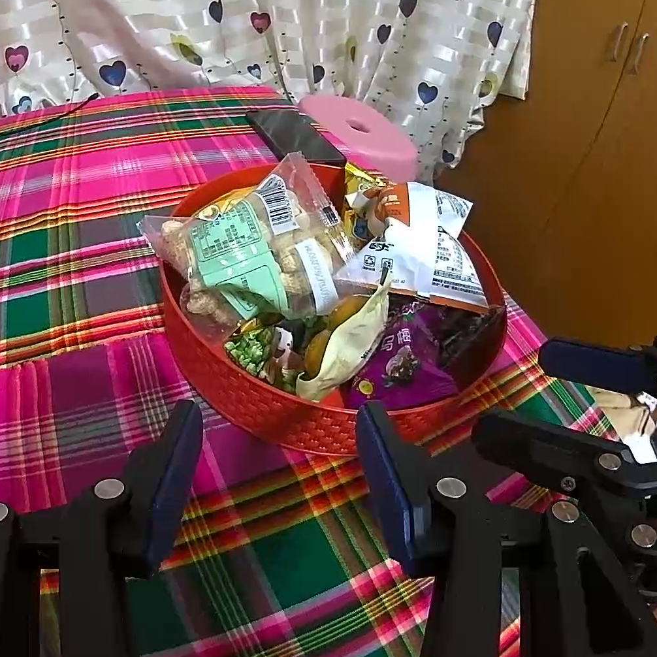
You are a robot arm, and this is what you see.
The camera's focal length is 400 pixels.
In the robot's view, is the green label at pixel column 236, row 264 narrower than 0.02m? Answer yes or no.
=> no
Hey, in this wrist-cam shot, is the green label down or up from the red basket at pixel column 272, row 414?
=> up
